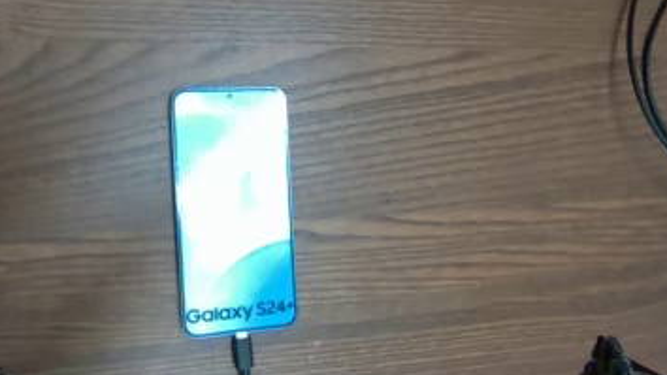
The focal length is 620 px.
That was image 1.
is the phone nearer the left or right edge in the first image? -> Left.
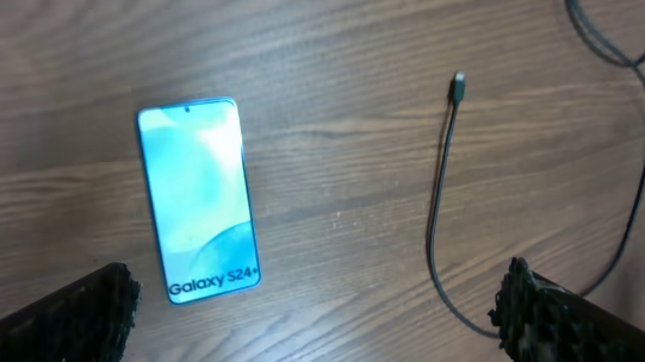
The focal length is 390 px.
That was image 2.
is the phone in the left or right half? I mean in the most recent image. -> Left.
